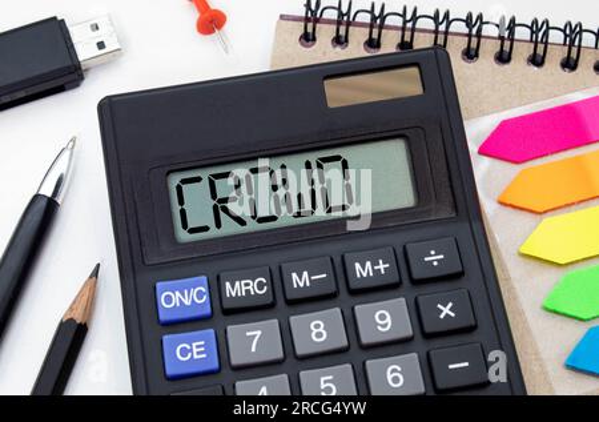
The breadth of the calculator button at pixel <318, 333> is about 13 mm.
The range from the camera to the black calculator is 379 mm.
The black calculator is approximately 108 mm in width.
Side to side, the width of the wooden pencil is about 8 mm.
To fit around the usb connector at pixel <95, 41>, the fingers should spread 14 mm.
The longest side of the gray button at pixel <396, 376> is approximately 14 mm.
